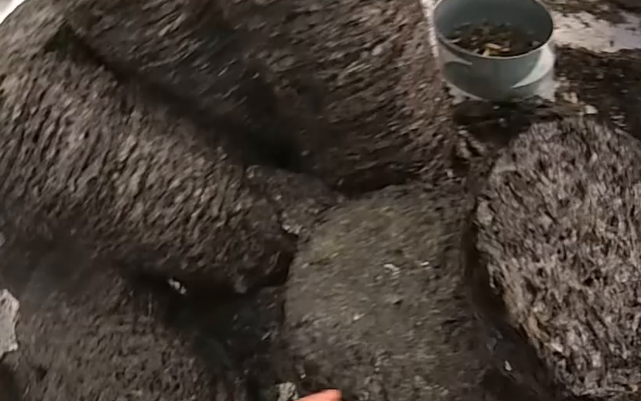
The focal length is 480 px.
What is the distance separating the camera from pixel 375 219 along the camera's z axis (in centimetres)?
43.1

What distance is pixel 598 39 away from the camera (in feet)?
2.377

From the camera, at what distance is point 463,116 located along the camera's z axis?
2.219 feet

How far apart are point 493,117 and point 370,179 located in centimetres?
23.0

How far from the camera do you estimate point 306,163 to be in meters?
0.595

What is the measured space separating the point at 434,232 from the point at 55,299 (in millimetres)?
500

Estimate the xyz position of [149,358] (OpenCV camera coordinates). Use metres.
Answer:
(-0.171, 0.155, 0.437)

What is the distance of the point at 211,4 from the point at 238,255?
30.7 cm

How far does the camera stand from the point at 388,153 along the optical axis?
549mm

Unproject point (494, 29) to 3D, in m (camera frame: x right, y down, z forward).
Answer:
(0.305, -0.305, 0.758)

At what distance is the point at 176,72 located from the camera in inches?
22.58

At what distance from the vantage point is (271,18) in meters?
0.443

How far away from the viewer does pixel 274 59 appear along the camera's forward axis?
46.8 centimetres

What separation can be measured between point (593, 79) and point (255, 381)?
27.04 inches

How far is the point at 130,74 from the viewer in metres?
0.564

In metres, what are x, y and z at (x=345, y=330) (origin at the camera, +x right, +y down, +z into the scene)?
(0.023, 0.113, 0.410)
